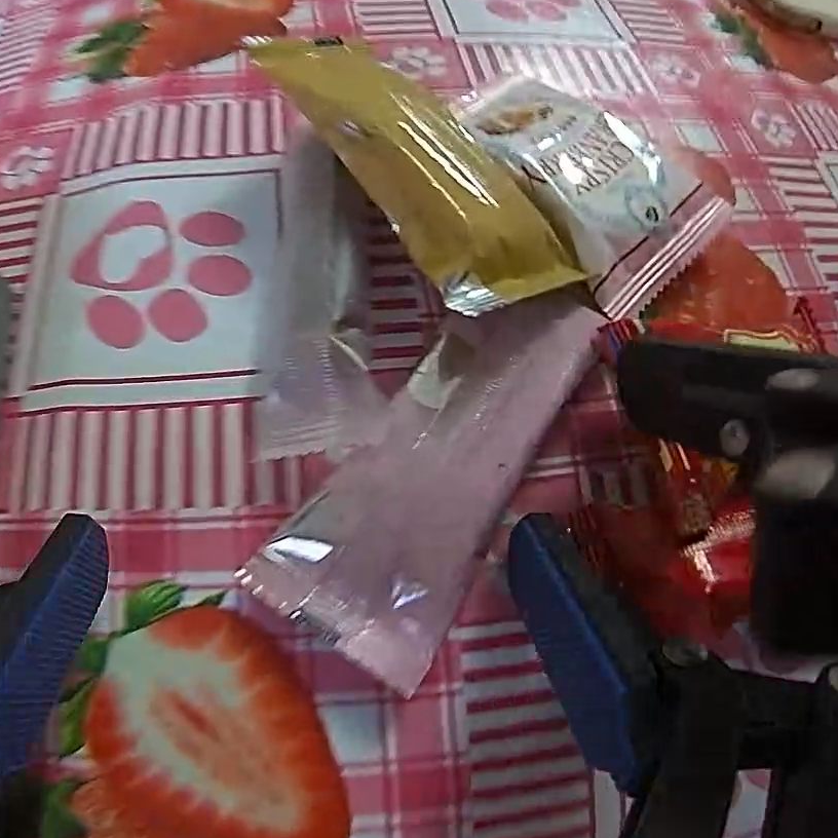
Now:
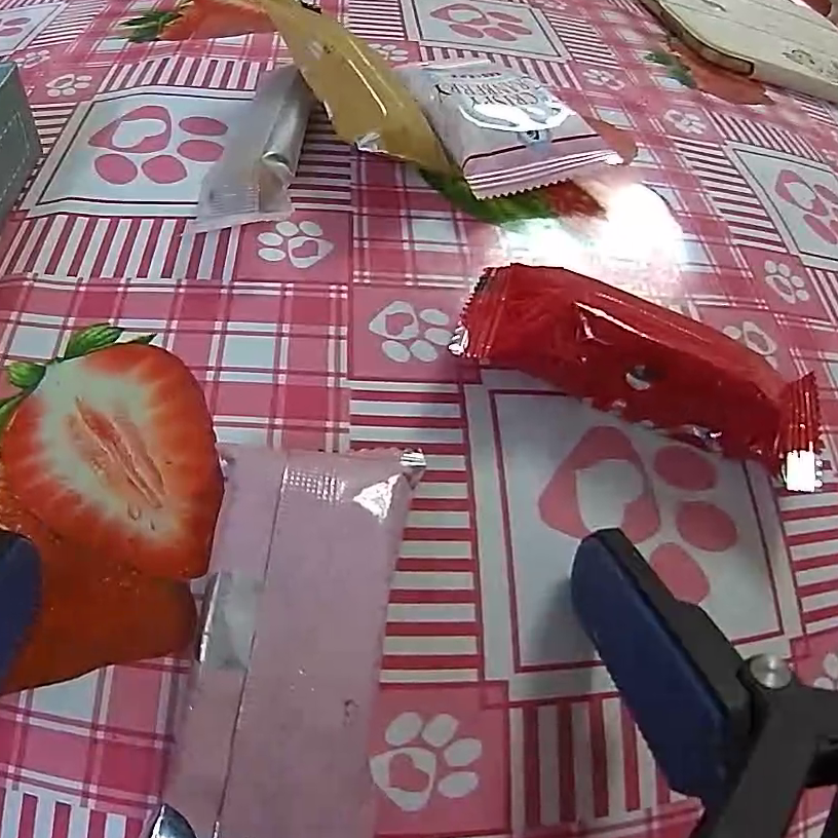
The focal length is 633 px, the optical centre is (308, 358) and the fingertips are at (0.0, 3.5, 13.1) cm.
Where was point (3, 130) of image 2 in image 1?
out of view
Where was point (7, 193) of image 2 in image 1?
out of view
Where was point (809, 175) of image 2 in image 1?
out of view
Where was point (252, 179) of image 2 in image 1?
[324, 361]
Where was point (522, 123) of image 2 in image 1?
[637, 202]
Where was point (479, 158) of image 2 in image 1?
[610, 275]
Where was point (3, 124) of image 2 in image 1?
out of view
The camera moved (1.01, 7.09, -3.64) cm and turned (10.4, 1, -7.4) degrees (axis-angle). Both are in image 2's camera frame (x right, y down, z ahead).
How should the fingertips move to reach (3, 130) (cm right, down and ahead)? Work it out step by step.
In image 1: out of view, so can't triangulate
Depth by eye ≈ 15.9 cm
Right of the camera ≈ -8.8 cm
Down from the camera ≈ -6.6 cm
From the fingertips = (right, down, depth) - fingertips = (-8.8, -6.6, 15.9) - (0.0, 3.5, 13.1) = (-8.8, -10.1, 2.8) cm
Is that point where the fingertips would close? no
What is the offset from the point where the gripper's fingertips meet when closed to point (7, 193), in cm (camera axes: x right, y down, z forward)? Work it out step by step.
In image 1: out of view, so can't triangulate
Depth by eye ≈ 16.9 cm
Right of the camera ≈ -9.0 cm
Down from the camera ≈ -4.9 cm
From the fingertips = (right, down, depth) - fingertips = (-9.0, -4.9, 16.9) - (0.0, 3.5, 13.1) = (-9.0, -8.4, 3.8) cm
Is that point where the fingertips would close? no
